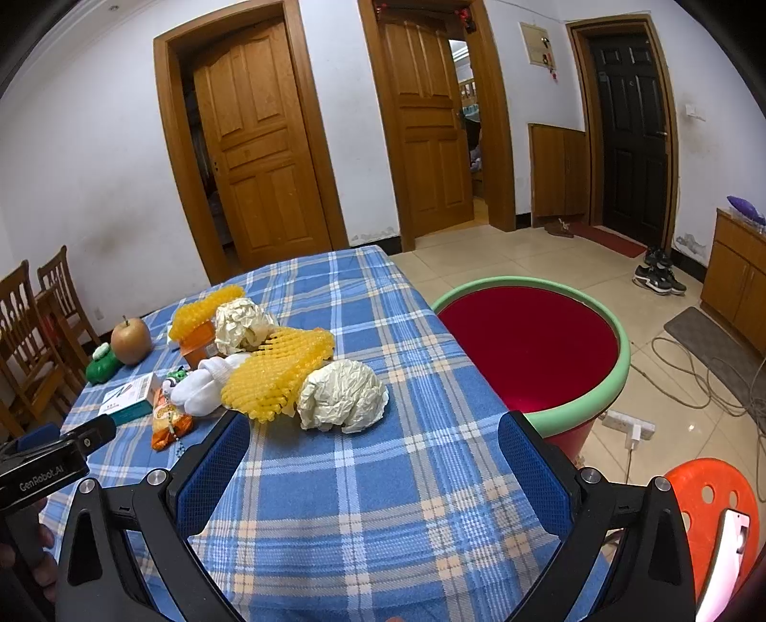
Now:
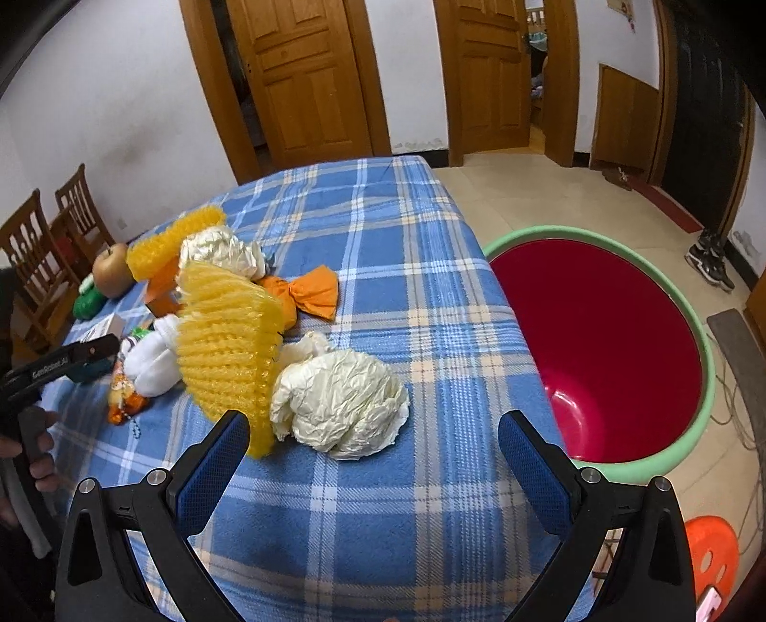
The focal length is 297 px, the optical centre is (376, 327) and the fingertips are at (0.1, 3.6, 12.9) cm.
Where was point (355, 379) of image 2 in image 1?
[353, 374]
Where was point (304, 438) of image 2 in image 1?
[325, 418]
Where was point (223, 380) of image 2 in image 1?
[267, 389]
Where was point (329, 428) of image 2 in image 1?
[342, 405]
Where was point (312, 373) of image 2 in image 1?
[327, 372]
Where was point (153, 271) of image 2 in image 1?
[191, 330]
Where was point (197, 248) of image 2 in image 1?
[233, 309]
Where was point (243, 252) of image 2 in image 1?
[265, 314]
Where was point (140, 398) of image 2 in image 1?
[188, 421]
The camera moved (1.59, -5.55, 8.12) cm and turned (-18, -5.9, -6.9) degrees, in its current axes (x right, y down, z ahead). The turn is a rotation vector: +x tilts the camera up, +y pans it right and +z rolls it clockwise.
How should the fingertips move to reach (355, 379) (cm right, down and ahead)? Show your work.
Match in image 1: (353, 374)
Lens distortion: small
Without the rotation = (353, 374) rotated by (18, 5.9, 6.9) degrees = (384, 279)
Parallax in y = 279 - 379 = -100 px
Pixels from centre = 279 - 327 = -48 px
Depth = (focal length · move down - pixels from centre · move ahead) / parallax = (297 · (-5.55) - (-48) · 8.12) / (-100) = (-1648.35 - (-389.76)) / (-100) = -1258.59 / (-100) = 12.6 cm
Right of the camera = (x - centre x) · depth / focal length = (355 - 376) · 12.6 / 297 = -0.9 cm
Down from the camera = (y - centre y) · depth / focal length = (379 - 327) · 12.6 / 297 = 2.2 cm
From the fingertips = (right, down, depth) - fingertips = (-0.9, 2.2, 12.6) - (0.1, 3.6, 12.9) = (-1.0, -1.4, -0.3) cm
Would the fingertips close on that exact spot? maybe
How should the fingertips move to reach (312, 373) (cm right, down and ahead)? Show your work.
Match in image 1: (327, 372)
Lens distortion: small
Without the rotation = (327, 372) rotated by (18, 5.9, 6.9) degrees = (359, 274)
Parallax in y = 274 - 373 = -99 px
Pixels from centre = 274 - 327 = -53 px
Depth = (focal length · move down - pixels from centre · move ahead) / parallax = (297 · (-5.55) - (-53) · 8.12) / (-99) = (-1648.35 - (-430.36)) / (-99) = -1217.99 / (-99) = 12.3 cm
Right of the camera = (x - centre x) · depth / focal length = (312 - 376) · 12.3 / 297 = -2.7 cm
Down from the camera = (y - centre y) · depth / focal length = (373 - 327) · 12.3 / 297 = 1.9 cm
From the fingertips = (right, down, depth) - fingertips = (-2.7, 1.9, 12.3) - (0.1, 3.6, 12.9) = (-2.8, -1.7, -0.6) cm
Would the fingertips close on that exact spot? maybe
